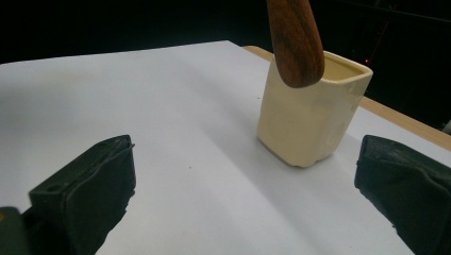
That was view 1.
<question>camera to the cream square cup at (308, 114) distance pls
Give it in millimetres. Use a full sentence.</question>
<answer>The z-distance from the camera to the cream square cup at (308, 114) is 216 mm.</answer>
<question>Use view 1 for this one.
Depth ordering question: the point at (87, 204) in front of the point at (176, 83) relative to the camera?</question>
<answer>Yes</answer>
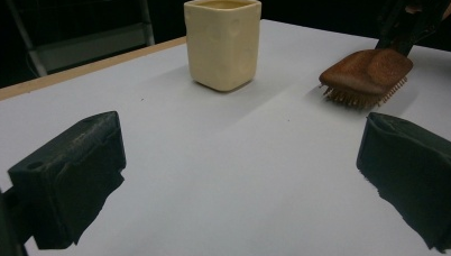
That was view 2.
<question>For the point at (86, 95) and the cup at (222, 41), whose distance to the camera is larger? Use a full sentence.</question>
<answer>Looking at the point at (86, 95) and the cup at (222, 41), the one further back is the point at (86, 95).</answer>
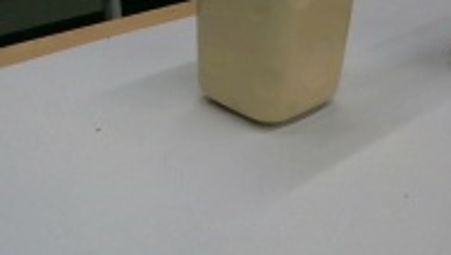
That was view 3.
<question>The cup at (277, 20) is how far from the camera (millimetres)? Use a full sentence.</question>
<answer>The cup at (277, 20) lies at roughly 312 mm from the camera.</answer>
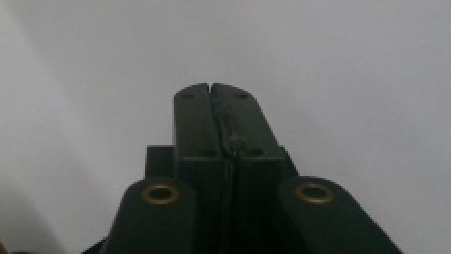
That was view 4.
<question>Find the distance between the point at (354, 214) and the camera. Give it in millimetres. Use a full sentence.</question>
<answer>The distance from the camera to the point at (354, 214) is 70 mm.</answer>
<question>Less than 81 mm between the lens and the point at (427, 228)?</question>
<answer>No</answer>
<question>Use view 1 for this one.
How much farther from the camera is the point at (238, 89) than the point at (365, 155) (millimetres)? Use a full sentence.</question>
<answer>Compared with the point at (365, 155), the point at (238, 89) is farther from the lens by 335 mm.</answer>
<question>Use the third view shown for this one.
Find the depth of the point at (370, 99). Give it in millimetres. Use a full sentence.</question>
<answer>The estimated depth of the point at (370, 99) from the camera is 399 mm.</answer>
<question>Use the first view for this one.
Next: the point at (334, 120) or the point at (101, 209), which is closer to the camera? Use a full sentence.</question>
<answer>Between the point at (334, 120) and the point at (101, 209), the one that comes first in depth is the point at (101, 209).</answer>
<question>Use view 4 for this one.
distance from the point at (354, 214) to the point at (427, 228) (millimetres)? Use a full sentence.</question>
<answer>The vector from the point at (354, 214) to the point at (427, 228) has a length of 129 mm.</answer>
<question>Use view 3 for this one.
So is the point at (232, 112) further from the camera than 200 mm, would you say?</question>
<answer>Yes</answer>
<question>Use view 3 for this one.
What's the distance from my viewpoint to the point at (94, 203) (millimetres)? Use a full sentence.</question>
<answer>In camera coordinates, the point at (94, 203) has a depth of 275 mm.</answer>
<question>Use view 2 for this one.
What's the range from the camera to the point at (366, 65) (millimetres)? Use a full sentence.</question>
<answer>The z-distance from the camera to the point at (366, 65) is 317 mm.</answer>
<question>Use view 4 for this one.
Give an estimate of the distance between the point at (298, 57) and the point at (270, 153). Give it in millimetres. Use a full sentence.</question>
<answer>The segment joining the point at (298, 57) and the point at (270, 153) has a length of 123 mm.</answer>
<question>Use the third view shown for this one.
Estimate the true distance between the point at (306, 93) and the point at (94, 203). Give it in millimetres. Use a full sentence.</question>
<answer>The Euclidean distance from the point at (306, 93) to the point at (94, 203) measures 159 mm.</answer>
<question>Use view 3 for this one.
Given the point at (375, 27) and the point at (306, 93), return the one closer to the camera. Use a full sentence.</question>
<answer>Measured from the camera, the closer of the point at (375, 27) and the point at (306, 93) is the point at (306, 93).</answer>
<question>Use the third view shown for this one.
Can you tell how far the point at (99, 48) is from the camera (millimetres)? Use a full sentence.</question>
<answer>The point at (99, 48) is at a depth of 484 mm.</answer>
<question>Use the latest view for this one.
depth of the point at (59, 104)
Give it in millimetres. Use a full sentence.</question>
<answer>Looking through the camera, the point at (59, 104) is about 174 mm away.</answer>
